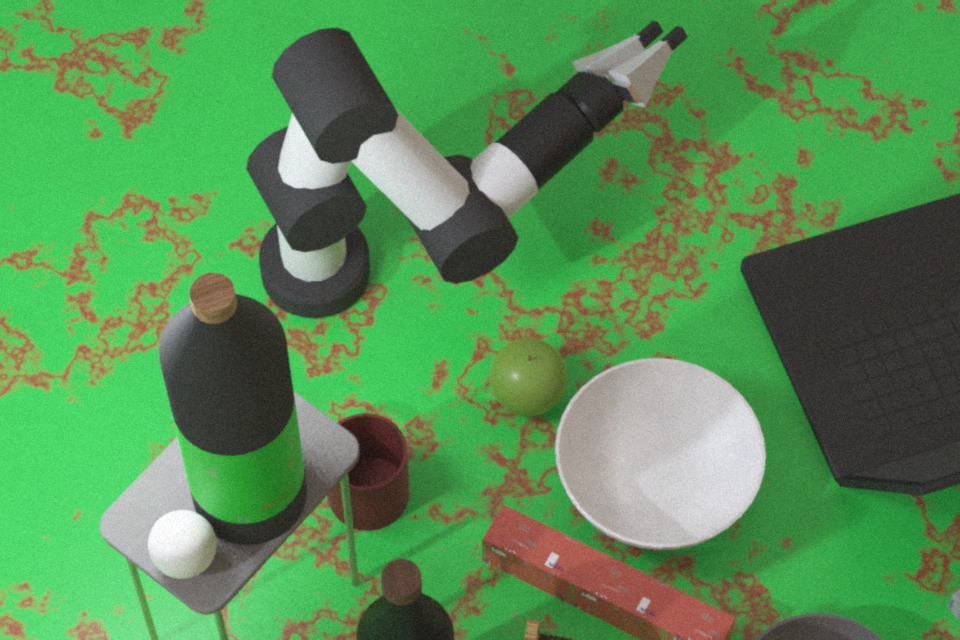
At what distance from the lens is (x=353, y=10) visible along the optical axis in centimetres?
242.9

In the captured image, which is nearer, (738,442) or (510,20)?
(738,442)

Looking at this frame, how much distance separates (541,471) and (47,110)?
607mm

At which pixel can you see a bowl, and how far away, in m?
[660, 453], 2.190 m

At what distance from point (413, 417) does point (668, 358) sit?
0.239 meters

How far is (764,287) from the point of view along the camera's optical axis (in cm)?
226.4

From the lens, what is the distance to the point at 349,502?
1.982 m

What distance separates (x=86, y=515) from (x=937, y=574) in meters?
0.744

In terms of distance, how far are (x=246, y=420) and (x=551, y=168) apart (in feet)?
1.853

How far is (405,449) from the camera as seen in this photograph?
210.2cm

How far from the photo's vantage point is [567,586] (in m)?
2.093

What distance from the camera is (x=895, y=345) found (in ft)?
7.327

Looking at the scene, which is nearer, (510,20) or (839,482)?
(839,482)

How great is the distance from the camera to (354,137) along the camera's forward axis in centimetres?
204.4

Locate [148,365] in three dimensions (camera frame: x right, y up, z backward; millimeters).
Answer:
(-301, -41, -2237)

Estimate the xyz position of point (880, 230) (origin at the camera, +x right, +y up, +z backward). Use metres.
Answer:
(0.372, 0.083, -2.293)

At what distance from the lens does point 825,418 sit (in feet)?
7.213

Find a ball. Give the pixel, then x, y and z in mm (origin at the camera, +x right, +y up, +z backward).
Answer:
(182, 544), at (-219, -166, -1819)

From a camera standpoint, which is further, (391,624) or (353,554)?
(353,554)
